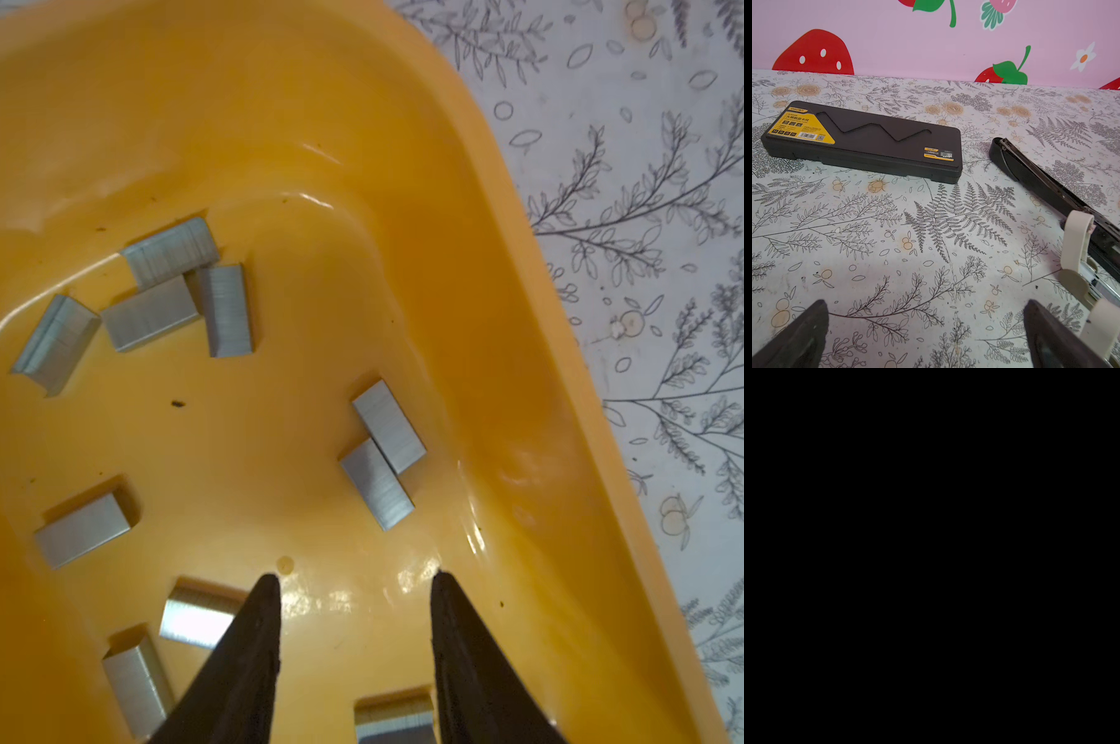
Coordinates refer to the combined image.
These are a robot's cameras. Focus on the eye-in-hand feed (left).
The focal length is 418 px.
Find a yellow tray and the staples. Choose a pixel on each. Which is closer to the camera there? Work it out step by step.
Yellow tray: at (510, 258), depth: about 7.4 cm
Staples: at (389, 425), depth: about 13.2 cm
Depths: 7.4 < 13.2
Closer to the camera: yellow tray
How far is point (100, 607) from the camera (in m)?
0.13
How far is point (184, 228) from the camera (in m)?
0.13
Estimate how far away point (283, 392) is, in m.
0.13
